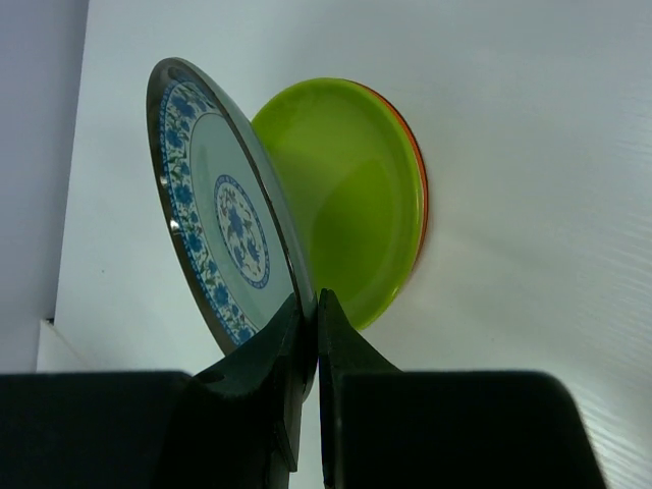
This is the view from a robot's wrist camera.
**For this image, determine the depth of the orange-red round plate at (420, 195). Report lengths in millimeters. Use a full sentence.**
The orange-red round plate at (420, 195) has a depth from the camera of 206 millimeters.

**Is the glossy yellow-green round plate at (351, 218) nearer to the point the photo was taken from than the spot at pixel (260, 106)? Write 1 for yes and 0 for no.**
1

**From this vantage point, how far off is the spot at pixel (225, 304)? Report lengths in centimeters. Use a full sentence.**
From where the picture was taken, the spot at pixel (225, 304) is about 22.4 centimeters away.

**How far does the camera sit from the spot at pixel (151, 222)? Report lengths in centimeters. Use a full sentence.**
Seen from the camera, the spot at pixel (151, 222) lies at a depth of 38.7 centimeters.

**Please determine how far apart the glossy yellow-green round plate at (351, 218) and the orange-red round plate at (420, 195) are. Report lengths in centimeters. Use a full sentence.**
The segment joining the glossy yellow-green round plate at (351, 218) and the orange-red round plate at (420, 195) has a length of 4.5 centimeters.

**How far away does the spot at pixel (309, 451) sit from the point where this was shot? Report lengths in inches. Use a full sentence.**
The depth of the spot at pixel (309, 451) is 2.2 inches.

